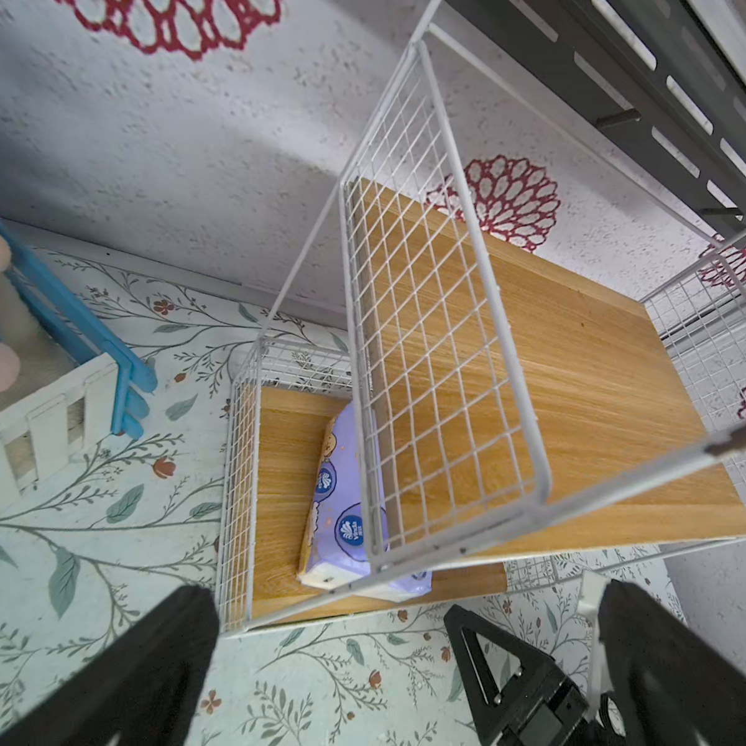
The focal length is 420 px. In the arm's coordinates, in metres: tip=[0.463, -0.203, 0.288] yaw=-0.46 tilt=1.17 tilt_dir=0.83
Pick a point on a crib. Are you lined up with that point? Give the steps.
Crib: at (84, 397)
Where the gripper would land, going straight down: (190, 659)
Gap right in the image: about -0.109 m
Gap up in the image: about 0.123 m
Image right, in the arm's axes = (cos(yaw), sin(yaw)) = (cos(-0.46), sin(-0.46)) = (0.896, -0.444)
Image up, in the arm's axes = (-sin(yaw), cos(yaw)) = (0.444, 0.896)
Move = gap right * image right + gap up * image up = -0.109 * (0.896, -0.444) + 0.123 * (0.444, 0.896) = (-0.043, 0.159) m
New position = tip + move = (0.463, -0.203) + (-0.043, 0.159) = (0.420, -0.044) m
Length of the move = sqrt((-0.043)^2 + 0.159^2) = 0.165 m
Lined up (within 0.02 m)? 0.165 >= 0.02, so no
